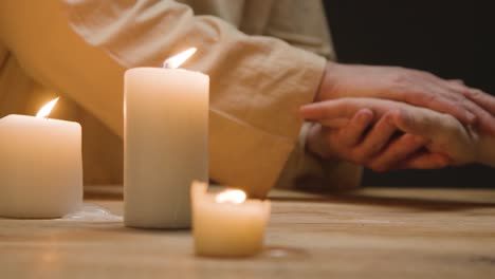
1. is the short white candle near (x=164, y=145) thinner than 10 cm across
Yes.
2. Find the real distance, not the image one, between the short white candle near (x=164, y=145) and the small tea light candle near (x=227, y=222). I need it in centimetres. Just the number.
12.3
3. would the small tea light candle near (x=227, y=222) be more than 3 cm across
Yes.
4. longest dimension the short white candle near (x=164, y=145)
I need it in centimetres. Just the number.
13.9
